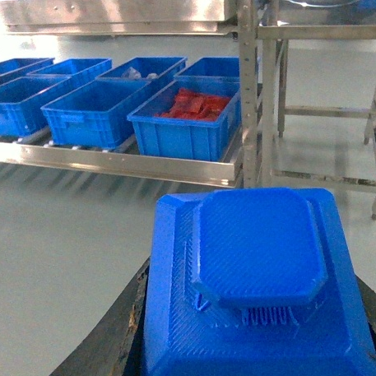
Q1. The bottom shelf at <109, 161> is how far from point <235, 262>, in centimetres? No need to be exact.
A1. ~134 cm

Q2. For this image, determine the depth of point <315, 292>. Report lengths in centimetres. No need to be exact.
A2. ~6 cm

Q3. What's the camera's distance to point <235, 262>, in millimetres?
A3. ~64 mm

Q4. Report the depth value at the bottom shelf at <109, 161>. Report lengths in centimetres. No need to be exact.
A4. ~136 cm

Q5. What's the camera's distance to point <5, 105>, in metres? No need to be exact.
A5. ~1.50 m

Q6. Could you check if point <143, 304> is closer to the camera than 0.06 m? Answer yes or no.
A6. no

